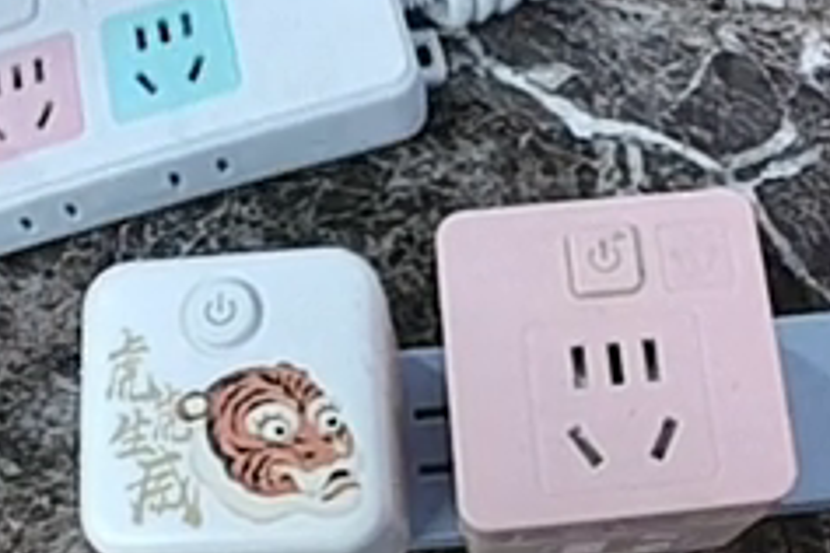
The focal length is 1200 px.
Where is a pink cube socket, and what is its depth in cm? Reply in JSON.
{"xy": [614, 351], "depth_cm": 20.9}
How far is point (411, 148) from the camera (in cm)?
32.0
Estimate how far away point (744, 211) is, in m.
0.217
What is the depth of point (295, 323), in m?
0.214
